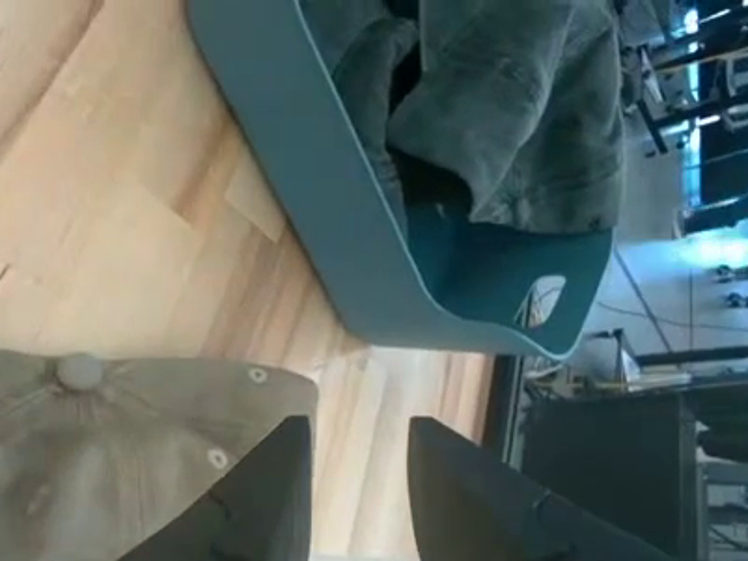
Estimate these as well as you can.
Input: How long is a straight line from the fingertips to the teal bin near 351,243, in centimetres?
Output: 21
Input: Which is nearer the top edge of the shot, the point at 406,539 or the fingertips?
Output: the fingertips
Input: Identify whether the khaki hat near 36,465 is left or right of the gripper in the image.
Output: left
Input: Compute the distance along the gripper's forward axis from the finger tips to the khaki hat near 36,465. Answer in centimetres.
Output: 6
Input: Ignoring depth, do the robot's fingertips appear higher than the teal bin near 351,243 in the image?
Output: no
